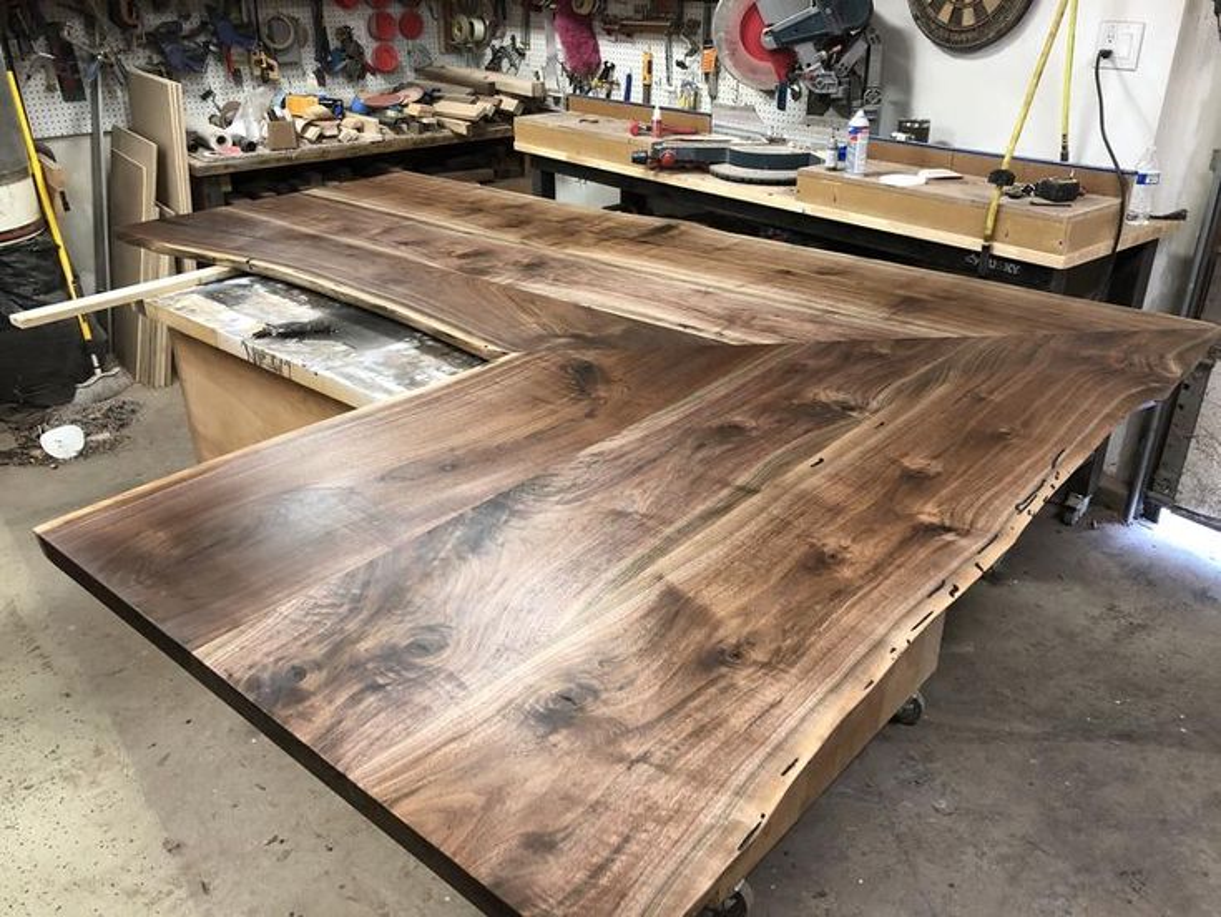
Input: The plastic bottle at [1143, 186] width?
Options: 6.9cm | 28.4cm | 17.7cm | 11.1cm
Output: 6.9cm
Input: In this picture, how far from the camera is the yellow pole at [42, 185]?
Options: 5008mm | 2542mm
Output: 5008mm
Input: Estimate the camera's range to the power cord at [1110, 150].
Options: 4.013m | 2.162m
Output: 4.013m
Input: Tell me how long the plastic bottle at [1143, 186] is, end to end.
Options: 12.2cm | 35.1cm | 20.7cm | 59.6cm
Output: 20.7cm
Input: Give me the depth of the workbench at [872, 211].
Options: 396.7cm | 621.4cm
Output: 396.7cm
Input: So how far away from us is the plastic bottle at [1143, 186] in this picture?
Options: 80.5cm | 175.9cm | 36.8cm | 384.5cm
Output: 384.5cm
